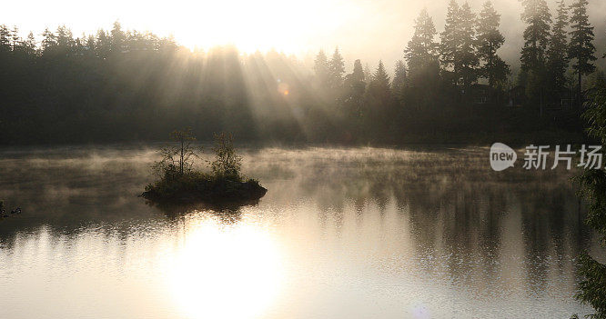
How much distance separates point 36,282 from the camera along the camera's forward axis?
76.1ft

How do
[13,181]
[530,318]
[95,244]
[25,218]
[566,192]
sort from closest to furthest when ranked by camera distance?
[530,318]
[95,244]
[25,218]
[566,192]
[13,181]

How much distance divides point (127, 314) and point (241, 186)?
29.6m

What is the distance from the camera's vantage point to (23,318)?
1907cm

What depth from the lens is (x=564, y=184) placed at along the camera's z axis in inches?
2095

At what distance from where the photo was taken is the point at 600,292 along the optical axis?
1185cm

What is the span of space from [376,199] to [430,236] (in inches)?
565

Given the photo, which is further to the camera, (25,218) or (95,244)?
(25,218)

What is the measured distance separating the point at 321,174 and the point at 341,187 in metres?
11.3

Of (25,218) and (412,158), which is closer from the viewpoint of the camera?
(25,218)

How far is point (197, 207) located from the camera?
4373cm

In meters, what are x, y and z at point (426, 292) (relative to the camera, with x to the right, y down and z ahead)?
(4.77, 5.14, 20.80)

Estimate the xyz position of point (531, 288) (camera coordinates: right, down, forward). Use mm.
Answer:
(8962, 5061, 20877)

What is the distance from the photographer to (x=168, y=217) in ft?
127

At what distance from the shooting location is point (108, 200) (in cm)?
4571

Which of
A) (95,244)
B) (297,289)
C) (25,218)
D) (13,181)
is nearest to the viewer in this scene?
(297,289)

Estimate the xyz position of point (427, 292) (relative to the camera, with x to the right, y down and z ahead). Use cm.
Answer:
(480, 513, 2079)

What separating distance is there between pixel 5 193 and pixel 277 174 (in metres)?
27.6

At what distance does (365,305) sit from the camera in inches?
778

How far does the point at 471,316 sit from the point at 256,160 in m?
63.3

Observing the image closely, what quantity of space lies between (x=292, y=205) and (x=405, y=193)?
11345 millimetres

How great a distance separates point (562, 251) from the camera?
2672cm
